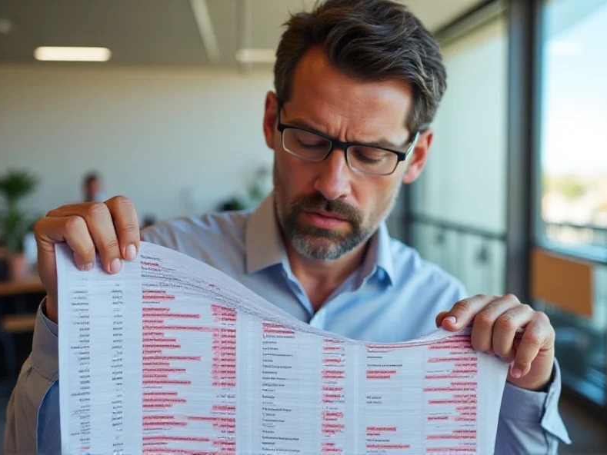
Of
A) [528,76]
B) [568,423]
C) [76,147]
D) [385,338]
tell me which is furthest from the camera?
[76,147]

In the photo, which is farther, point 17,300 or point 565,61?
point 17,300

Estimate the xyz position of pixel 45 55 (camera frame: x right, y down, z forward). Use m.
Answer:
(-3.81, -2.54, 8.18)

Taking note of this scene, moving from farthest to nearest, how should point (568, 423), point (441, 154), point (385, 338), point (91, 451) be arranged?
point (441, 154)
point (568, 423)
point (385, 338)
point (91, 451)

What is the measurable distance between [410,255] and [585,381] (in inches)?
132

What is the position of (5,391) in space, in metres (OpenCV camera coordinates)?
(-2.43, 1.33, 4.50)

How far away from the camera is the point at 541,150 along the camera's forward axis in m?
4.48

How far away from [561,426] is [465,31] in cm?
571

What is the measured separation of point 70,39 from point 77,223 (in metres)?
7.11

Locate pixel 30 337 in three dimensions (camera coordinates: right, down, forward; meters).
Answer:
(-2.40, 0.97, 4.87)

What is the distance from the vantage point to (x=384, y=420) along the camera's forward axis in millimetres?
889

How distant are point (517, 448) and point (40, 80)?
9.76 meters

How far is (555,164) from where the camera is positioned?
4327 millimetres

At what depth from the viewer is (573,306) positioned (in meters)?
3.87

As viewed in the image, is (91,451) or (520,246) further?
(520,246)

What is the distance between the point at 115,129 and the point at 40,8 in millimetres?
3843

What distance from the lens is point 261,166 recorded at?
9.59 metres

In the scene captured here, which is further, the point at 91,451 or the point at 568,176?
the point at 568,176

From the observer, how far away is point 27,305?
16.2ft

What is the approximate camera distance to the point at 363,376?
880 millimetres

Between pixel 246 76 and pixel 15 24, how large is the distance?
391 centimetres

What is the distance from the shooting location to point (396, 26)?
1.14 metres

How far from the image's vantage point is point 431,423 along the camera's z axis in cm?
90
